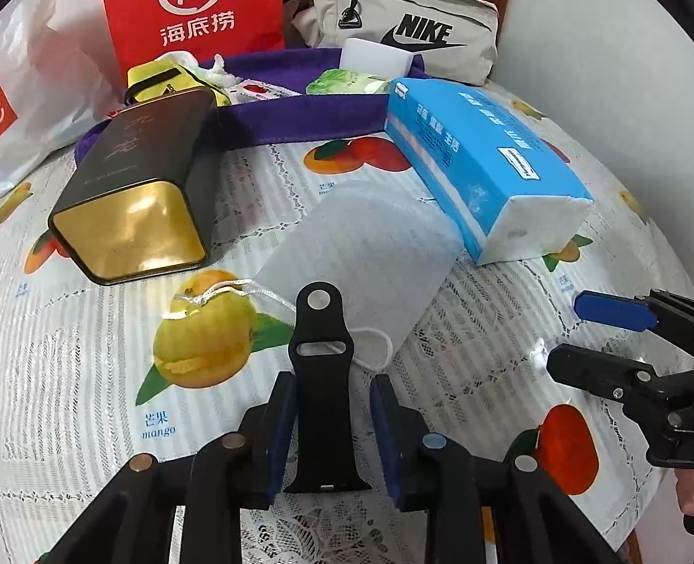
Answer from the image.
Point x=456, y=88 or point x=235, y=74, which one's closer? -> The nearer one is point x=456, y=88.
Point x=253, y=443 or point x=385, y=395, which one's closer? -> The nearer one is point x=253, y=443.
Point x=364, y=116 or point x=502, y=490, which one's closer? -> The nearer one is point x=502, y=490.
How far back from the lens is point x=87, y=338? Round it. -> Its depth is about 0.12 m.
